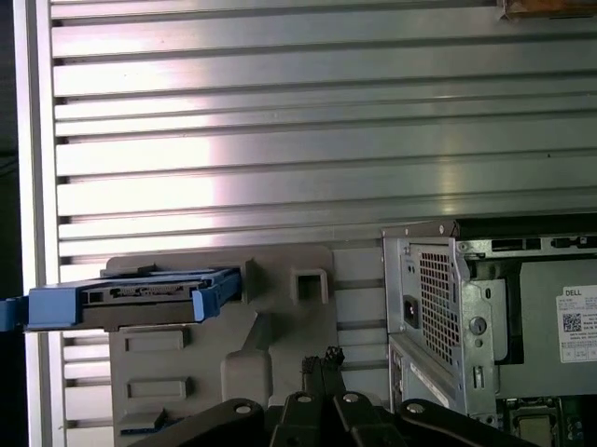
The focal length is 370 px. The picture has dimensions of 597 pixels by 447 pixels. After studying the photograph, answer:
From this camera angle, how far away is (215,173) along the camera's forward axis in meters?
0.358

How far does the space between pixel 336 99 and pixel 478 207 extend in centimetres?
17.5

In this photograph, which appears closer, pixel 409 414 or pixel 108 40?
pixel 409 414

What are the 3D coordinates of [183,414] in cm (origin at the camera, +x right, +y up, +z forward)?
(-10.8, -17.6, 34.4)

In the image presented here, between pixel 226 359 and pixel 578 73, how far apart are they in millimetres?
427

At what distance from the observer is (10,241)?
1123mm

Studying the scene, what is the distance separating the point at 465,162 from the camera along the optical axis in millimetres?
363

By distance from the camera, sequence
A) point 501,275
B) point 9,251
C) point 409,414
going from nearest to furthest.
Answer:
point 409,414 → point 501,275 → point 9,251

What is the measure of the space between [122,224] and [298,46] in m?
0.245

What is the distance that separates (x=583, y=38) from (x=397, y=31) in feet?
0.616

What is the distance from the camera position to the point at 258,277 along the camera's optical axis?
351mm

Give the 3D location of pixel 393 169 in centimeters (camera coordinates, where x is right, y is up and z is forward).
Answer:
(9.3, 5.7, 36.1)

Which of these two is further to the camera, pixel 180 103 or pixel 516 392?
pixel 180 103

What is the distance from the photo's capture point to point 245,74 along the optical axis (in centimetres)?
36.0

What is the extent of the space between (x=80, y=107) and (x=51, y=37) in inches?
3.03

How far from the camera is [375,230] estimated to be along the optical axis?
359mm

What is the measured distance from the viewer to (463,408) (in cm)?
19.0

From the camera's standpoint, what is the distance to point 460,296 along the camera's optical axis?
19.1cm

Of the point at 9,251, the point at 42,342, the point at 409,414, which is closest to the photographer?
the point at 409,414

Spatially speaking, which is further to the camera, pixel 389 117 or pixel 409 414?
pixel 389 117

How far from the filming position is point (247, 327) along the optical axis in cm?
34.8

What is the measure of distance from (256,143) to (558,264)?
0.263 meters

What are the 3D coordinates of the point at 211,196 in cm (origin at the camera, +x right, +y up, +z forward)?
(-8.4, 3.1, 35.8)
